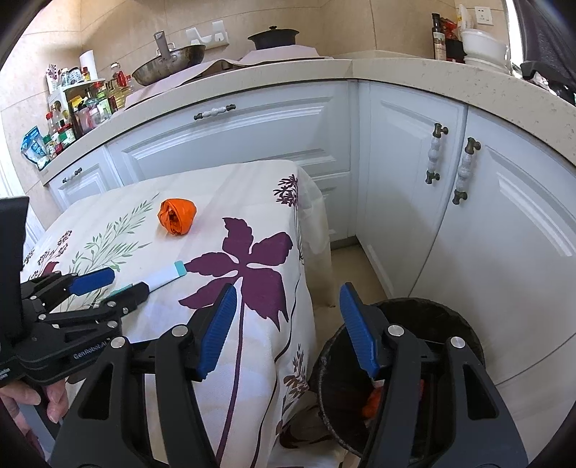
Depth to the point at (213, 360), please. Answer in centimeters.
7.7 centimetres.

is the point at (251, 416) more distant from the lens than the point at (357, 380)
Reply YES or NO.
NO.

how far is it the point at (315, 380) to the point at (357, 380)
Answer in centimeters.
13.2 centimetres.

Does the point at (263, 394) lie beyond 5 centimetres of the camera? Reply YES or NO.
YES.

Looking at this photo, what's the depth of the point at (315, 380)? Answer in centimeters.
24.5 centimetres.

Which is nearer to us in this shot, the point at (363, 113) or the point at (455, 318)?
The point at (455, 318).

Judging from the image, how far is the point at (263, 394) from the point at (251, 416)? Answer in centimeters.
1.8 centimetres.

